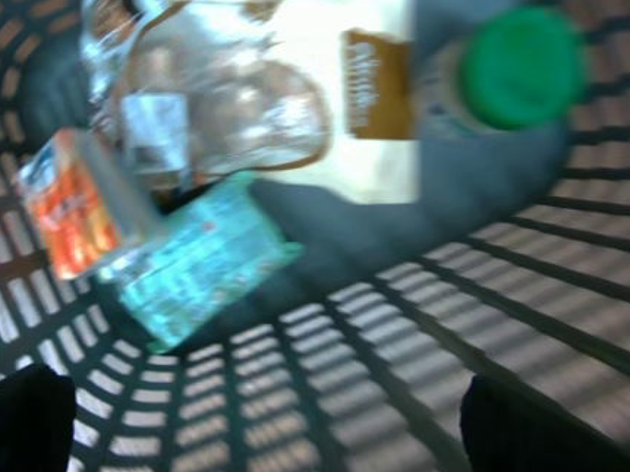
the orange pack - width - 58 millimetres.
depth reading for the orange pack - 262 millimetres.
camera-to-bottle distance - 267 millimetres.
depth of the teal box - 318 millimetres.
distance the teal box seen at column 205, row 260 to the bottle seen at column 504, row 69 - 213 millimetres.
